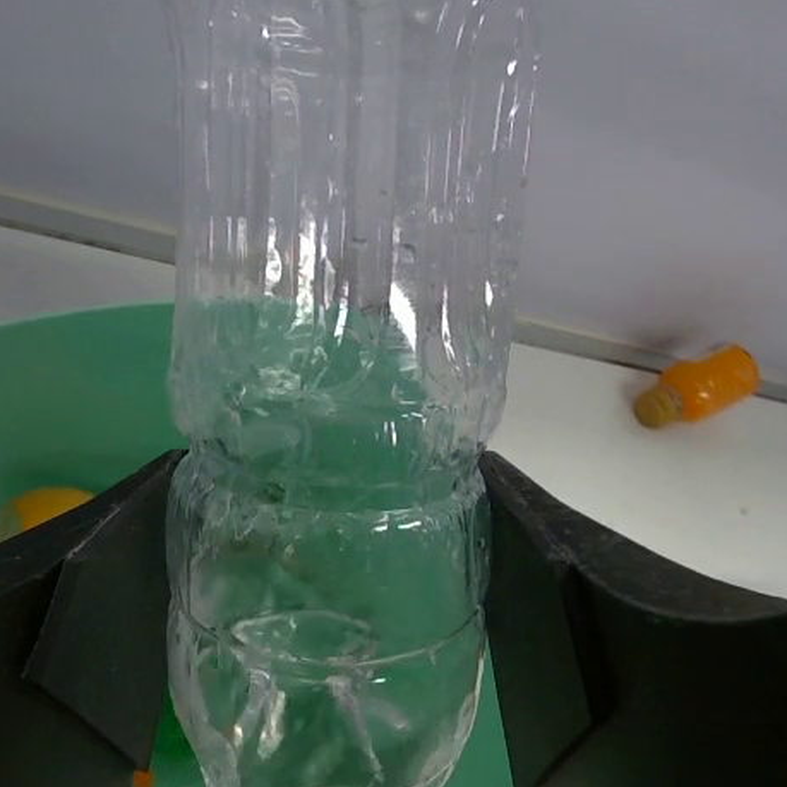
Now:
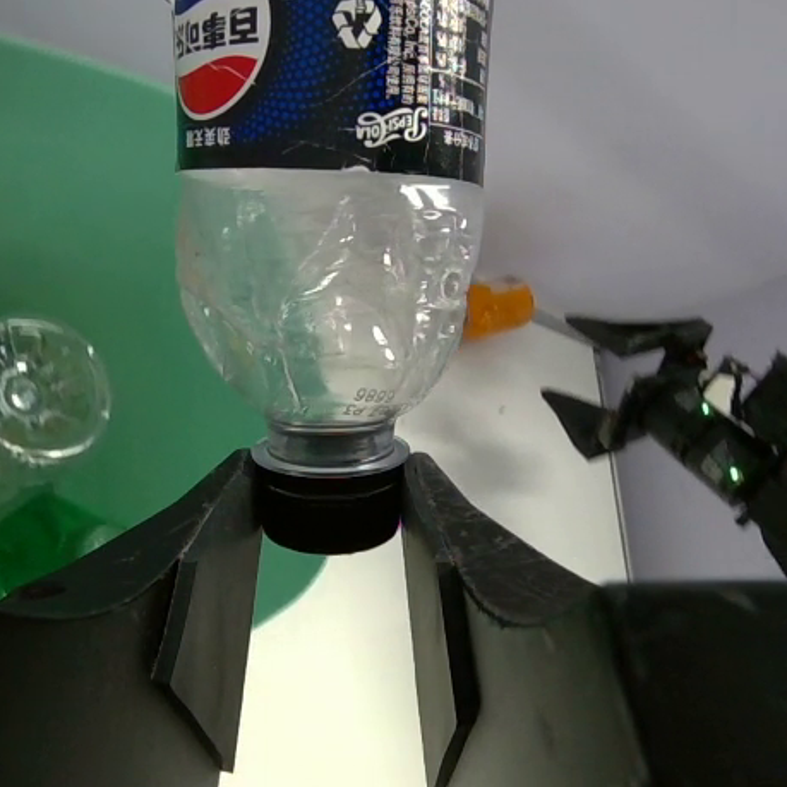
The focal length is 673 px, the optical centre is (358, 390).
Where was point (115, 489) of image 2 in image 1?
hidden
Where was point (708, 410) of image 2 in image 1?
out of view
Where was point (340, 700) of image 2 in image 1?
out of view
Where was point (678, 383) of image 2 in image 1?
out of view
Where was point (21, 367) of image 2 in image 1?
hidden
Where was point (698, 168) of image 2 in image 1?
out of view
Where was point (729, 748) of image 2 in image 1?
on the gripper
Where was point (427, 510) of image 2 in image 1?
on the gripper
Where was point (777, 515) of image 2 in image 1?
out of view
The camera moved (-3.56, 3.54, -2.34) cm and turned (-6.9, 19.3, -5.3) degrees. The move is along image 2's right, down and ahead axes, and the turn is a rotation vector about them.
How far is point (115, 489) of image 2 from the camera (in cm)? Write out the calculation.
In image 1: hidden, so can't triangulate
Depth ~ 38.1 cm
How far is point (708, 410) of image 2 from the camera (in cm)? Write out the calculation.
In image 1: out of view, so can't triangulate
Depth ~ 55.6 cm
